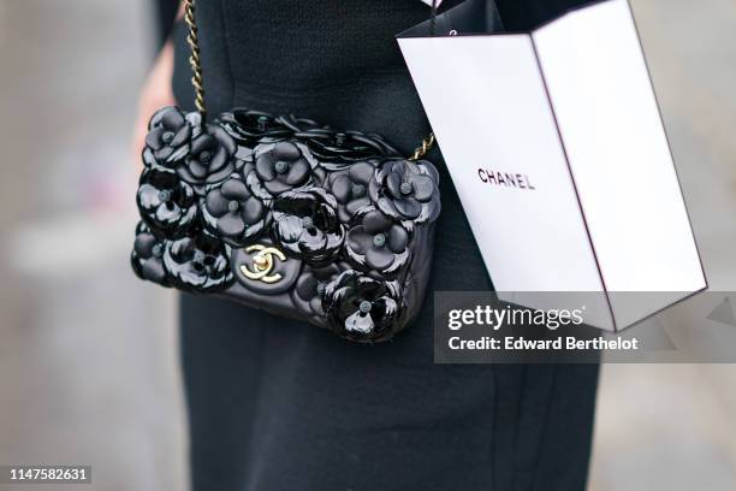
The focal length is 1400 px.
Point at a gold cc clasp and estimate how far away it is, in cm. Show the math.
Pixel: (262, 264)
Edge pixels: (256, 279), (269, 247)
Apparent size = √((269 − 256)² + (279 − 247)²) = 35 px
True size ≈ 2.4 cm
Distance from the camera = focal length × true size ÷ apparent size = 1400 × 2.4 ÷ 35 = 96.0 cm
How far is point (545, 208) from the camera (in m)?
0.871
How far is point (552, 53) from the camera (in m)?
0.817
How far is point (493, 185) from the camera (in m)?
0.897
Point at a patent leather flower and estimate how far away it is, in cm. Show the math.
Pixel: (362, 307)
Edge pixels: (325, 296), (399, 317)
Apparent size = √((399 − 325)² + (317 − 296)²) = 77 px
True size ≈ 5.2 cm
Distance from the camera = focal length × true size ÷ apparent size = 1400 × 5.2 ÷ 77 = 94.5 cm
